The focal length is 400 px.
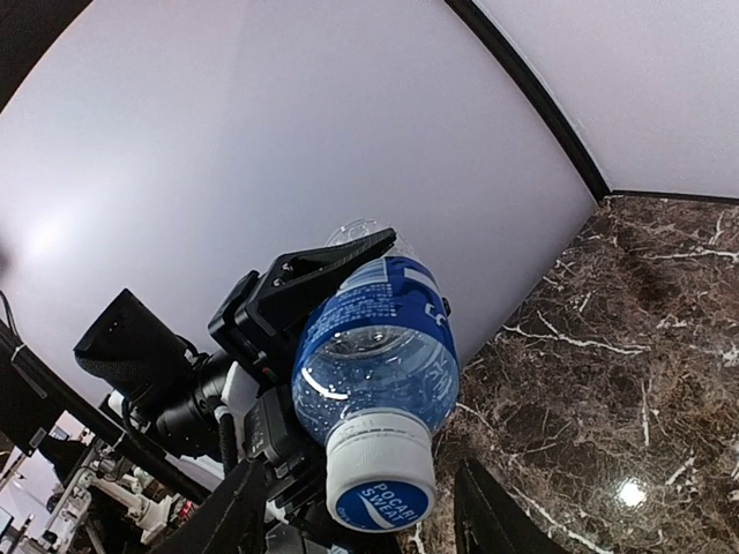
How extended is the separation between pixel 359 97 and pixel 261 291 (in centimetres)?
50.8

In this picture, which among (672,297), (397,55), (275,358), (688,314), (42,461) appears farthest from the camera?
(42,461)

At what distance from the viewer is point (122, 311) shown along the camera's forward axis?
21.3 cm

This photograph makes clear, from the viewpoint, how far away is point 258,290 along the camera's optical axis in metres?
0.20

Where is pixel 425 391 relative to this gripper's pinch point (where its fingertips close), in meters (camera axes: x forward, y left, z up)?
(0.030, -0.021, 0.015)

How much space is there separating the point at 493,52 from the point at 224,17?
0.48 meters

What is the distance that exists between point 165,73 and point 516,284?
0.73 m

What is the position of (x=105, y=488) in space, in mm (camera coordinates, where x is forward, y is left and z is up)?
(978, 823, -686)

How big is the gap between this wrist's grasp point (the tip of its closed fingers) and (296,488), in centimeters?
4.6

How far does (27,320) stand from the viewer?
53.7 centimetres

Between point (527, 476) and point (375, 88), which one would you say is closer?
point (527, 476)

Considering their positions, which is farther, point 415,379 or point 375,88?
point 375,88

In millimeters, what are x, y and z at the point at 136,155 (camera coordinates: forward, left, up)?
(541, 352, 195)

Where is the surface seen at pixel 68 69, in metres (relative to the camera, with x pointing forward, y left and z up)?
(0.484, 0.495, 0.355)

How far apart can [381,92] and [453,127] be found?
13.9 cm

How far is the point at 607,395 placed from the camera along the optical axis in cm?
41.0

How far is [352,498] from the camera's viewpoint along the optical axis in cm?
9.0

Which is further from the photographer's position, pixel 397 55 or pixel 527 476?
pixel 397 55

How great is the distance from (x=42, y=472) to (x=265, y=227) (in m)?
3.35

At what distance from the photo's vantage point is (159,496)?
1.09 metres

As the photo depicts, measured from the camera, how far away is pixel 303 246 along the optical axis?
62.4cm

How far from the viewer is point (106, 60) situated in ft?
1.63

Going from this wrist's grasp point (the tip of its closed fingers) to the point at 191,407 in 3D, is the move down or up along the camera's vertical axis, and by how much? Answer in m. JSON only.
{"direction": "down", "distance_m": 0.030}

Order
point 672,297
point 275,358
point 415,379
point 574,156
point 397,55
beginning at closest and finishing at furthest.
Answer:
point 415,379 < point 275,358 < point 672,297 < point 397,55 < point 574,156

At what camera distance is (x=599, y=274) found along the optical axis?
0.56 metres

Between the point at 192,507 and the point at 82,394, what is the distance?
1.333ft

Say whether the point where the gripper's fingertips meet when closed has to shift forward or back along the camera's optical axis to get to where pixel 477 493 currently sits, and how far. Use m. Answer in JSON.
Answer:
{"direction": "back", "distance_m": 0.019}
